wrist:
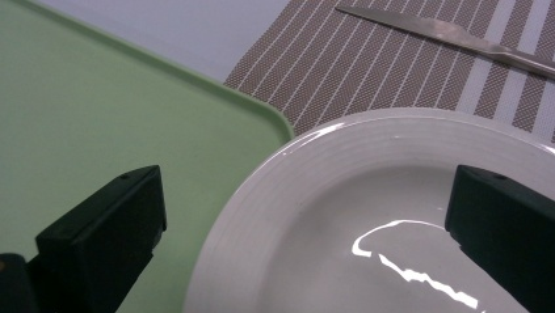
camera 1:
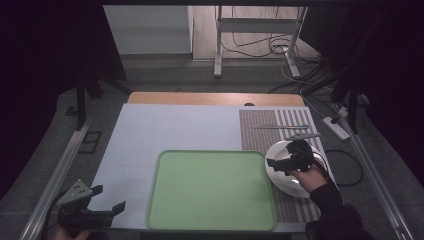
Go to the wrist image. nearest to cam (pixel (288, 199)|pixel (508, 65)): pixel (288, 199)
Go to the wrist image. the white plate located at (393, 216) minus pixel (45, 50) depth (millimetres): -85
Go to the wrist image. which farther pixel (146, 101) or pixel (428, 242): pixel (146, 101)
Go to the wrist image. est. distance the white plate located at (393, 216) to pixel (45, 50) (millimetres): 297
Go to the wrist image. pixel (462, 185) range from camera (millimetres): 83
